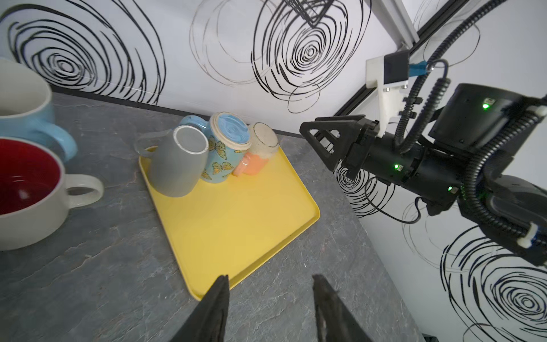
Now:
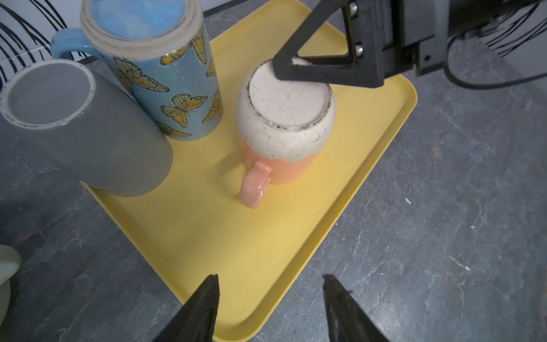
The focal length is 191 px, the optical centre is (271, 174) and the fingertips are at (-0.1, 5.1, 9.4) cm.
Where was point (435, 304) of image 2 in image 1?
[306, 326]
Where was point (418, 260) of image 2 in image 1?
[303, 299]
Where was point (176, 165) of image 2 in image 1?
[195, 190]
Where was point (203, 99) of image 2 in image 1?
[232, 168]
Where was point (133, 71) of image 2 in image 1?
[221, 147]
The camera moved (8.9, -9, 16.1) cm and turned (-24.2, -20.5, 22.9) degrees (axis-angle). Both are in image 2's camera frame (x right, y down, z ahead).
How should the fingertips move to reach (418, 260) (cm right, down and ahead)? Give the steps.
Same point in image 1: (303, 299)
Lens distortion: small, but non-square pixels can throw off triangulation
Estimated depth ≈ 21.4 cm
Right of the camera ≈ 16.6 cm
Down from the camera ≈ 9.1 cm
Offset = (right, down, depth) − fingertips = (16.6, 9.1, 21.4) − (-0.1, 5.1, 9.4) = (16.7, 4.0, 12.0) cm
Between the fingers? no
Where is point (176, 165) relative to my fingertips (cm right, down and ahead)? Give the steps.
Same point in image 1: (195, 190)
Lens distortion: small
Corrected for the turn = (195, 190) rotated by (24.2, 20.5, -22.9) degrees = (261, 124)
Disparity in x = 261 − 176 = 85 px
Pixels from centre = 261 − 271 = -10 px
Depth = (focal length × move right − pixels from centre × move ahead) / disparity = (191 × 8.9 − (-10) × 16.1) / 85 = (1699.9 − (-161)) / 85 = 1860.9 / 85 = 21.9 cm
Right of the camera = (x − centre x) × depth / focal length = (176 − 271) × 21.9 / 191 = -10.9 cm
Down from the camera = (y − centre y) × depth / focal length = (165 − 174) × 21.9 / 191 = -1.0 cm
Offset = (right, down, depth) − fingertips = (-10.9, -1.0, 21.9) − (-0.1, 5.1, 9.4) = (-10.8, -6.1, 12.5) cm
Between the fingers? no
